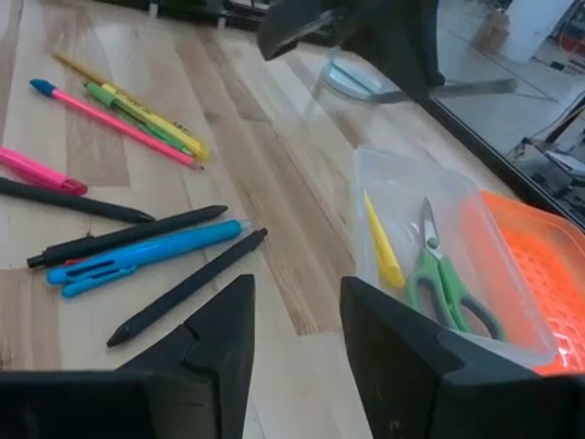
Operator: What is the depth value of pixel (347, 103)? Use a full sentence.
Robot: The distance between the lens and pixel (347, 103) is 22.9 in.
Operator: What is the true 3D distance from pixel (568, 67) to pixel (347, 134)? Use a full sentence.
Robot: As the crow flies, pixel (568, 67) to pixel (347, 134) is 205.7 in.
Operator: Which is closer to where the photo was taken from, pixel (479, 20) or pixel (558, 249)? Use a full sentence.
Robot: Comparing pixel (479, 20) and pixel (558, 249), the smaller distance from the camera belongs to pixel (558, 249).
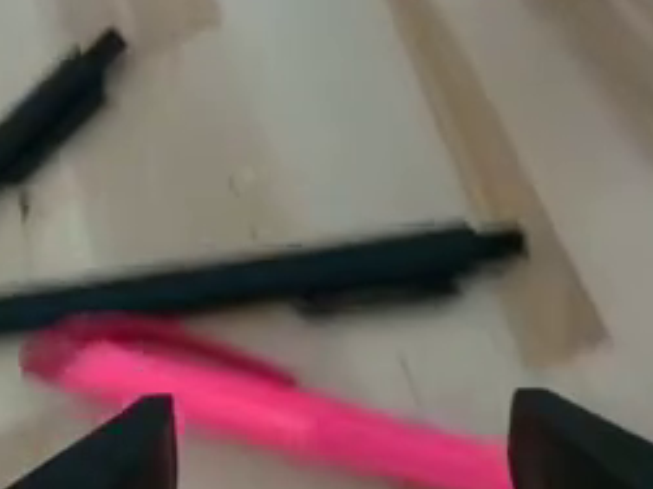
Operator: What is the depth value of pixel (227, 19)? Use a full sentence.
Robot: The distance between the lens and pixel (227, 19) is 7.6 in.
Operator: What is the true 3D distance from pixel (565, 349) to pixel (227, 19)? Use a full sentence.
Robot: As the crow flies, pixel (565, 349) to pixel (227, 19) is 4.1 in.
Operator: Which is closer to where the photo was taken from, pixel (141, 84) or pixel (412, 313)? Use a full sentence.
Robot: Comparing pixel (141, 84) and pixel (412, 313), the smaller distance from the camera belongs to pixel (412, 313).
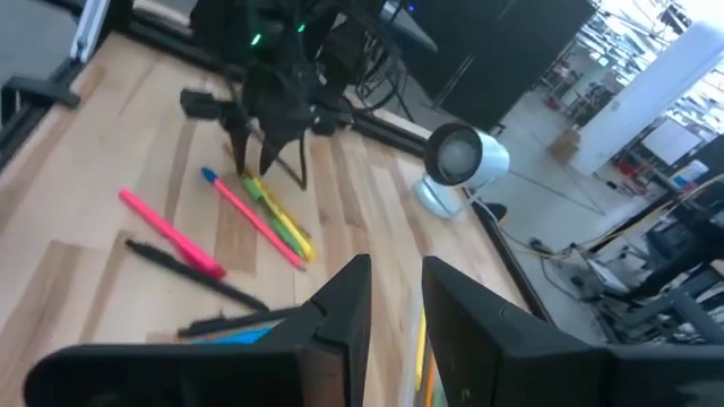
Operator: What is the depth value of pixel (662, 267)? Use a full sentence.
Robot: The distance between the lens and pixel (662, 267) is 118.6 in.
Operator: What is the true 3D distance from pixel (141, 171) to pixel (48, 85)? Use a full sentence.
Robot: As the crow flies, pixel (141, 171) to pixel (48, 85) is 5.6 in.
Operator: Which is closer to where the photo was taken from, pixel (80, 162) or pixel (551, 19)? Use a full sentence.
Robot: Comparing pixel (80, 162) and pixel (551, 19), the smaller distance from the camera belongs to pixel (80, 162).
